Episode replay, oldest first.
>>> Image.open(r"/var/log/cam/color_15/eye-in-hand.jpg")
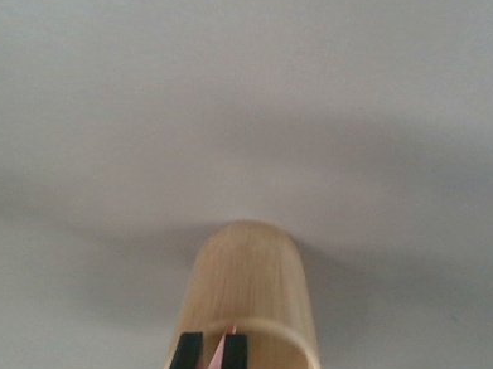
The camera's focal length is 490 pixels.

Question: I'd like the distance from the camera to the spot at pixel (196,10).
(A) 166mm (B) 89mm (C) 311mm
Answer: C

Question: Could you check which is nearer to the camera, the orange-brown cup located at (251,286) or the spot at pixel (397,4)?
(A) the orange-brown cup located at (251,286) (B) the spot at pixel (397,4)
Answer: A

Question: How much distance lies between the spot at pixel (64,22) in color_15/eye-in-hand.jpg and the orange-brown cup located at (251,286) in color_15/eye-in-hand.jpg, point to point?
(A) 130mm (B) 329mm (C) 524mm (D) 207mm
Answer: D

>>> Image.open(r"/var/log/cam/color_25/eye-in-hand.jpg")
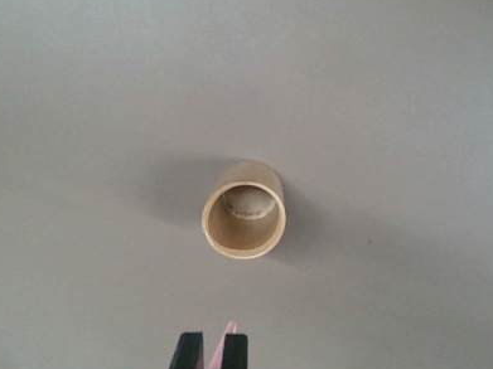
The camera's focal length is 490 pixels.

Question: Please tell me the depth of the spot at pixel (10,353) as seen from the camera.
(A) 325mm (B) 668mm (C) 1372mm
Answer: B

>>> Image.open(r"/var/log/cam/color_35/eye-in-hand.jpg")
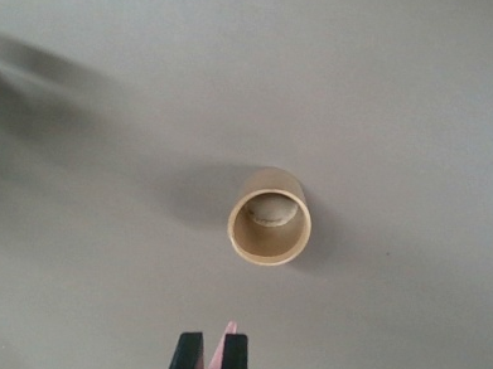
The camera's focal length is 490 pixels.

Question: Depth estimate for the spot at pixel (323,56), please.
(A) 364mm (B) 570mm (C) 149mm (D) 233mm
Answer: B

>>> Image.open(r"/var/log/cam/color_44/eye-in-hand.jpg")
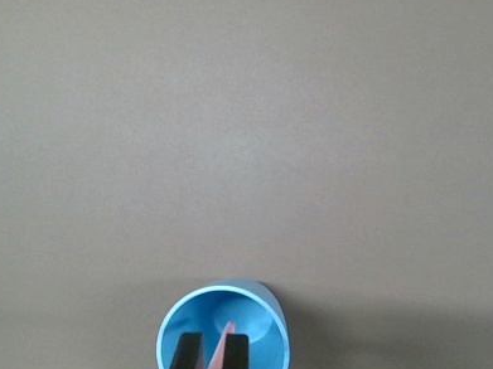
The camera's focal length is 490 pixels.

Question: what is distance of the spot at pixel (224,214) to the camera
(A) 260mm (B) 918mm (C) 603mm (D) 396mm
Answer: D

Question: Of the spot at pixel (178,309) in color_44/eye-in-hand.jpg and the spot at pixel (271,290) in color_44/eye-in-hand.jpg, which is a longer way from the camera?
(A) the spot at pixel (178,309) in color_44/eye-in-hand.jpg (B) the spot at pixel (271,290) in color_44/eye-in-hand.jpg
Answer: B

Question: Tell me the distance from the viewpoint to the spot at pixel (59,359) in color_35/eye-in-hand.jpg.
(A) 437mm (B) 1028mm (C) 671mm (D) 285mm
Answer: C

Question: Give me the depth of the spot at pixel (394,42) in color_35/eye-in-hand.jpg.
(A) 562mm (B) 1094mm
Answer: A

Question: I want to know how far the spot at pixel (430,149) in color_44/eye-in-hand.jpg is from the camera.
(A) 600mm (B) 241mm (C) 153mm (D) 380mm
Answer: D

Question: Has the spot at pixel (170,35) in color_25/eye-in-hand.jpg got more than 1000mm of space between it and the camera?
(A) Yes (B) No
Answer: B

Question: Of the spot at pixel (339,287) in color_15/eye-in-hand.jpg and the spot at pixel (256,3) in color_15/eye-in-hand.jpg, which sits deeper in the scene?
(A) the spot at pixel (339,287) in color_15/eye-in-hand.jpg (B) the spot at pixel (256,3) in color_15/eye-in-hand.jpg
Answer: A

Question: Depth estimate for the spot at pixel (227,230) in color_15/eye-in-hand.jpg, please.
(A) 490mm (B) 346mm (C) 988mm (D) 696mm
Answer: B

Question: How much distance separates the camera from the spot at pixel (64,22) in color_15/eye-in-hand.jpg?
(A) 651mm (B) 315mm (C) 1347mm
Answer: B

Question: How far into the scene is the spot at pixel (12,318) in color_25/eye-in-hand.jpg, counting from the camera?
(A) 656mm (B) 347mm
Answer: A

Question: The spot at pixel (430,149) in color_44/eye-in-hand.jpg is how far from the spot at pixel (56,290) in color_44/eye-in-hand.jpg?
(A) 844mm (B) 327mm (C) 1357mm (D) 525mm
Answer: B

